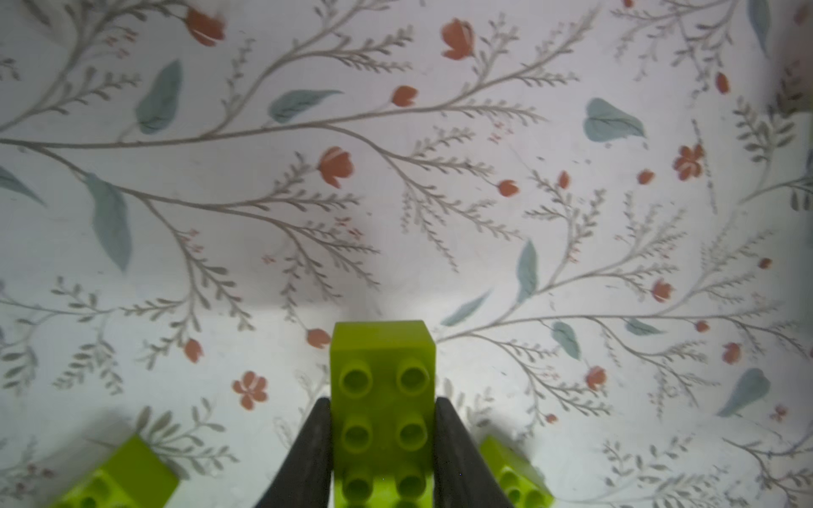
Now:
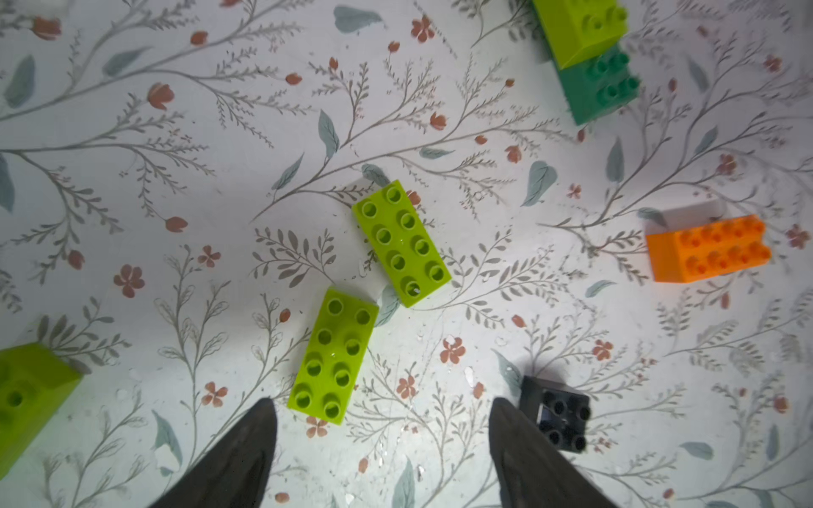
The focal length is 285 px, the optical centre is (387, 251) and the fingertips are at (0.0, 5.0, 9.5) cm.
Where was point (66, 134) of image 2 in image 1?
[206, 188]
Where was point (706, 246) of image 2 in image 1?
out of view
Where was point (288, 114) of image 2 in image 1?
[487, 233]
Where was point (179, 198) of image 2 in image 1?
[329, 307]
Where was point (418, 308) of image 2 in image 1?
[559, 498]
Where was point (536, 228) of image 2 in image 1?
[720, 444]
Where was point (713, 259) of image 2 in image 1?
out of view
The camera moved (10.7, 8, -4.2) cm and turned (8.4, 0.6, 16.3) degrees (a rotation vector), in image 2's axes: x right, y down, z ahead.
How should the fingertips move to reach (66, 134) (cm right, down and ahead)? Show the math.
Match in image 1: (206, 188)
Lens distortion: small
Corrected for the turn = (206, 188) rotated by (-8.4, -0.6, -16.3) degrees = (199, 283)
Disparity in y = 283 - 134 = 149 px
Pixels from centre = 283 - 251 = 32 px
Depth = (focal length · move down - pixels from centre · move ahead) / disparity = (285 · 8 - 32 · (-4.2)) / 149 = (2280 - (-134.4)) / 149 = 2414.4 / 149 = 16.2 cm
Right of the camera ≈ -18.3 cm
Down from the camera ≈ -6.3 cm
Offset = (right, down, depth) - fingertips = (-18.3, -6.3, 16.2) - (0.0, 5.0, 9.5) = (-18.3, -11.3, 6.7) cm
Between the fingers? no
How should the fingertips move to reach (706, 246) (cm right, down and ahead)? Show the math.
Match in image 1: out of view, so can't triangulate
Depth by eye ≈ 17.7 cm
Right of the camera ≈ 20.0 cm
Down from the camera ≈ -0.3 cm
Offset = (right, down, depth) - fingertips = (20.0, -0.3, 17.7) - (0.0, 5.0, 9.5) = (20.0, -5.3, 8.2) cm
Between the fingers? no
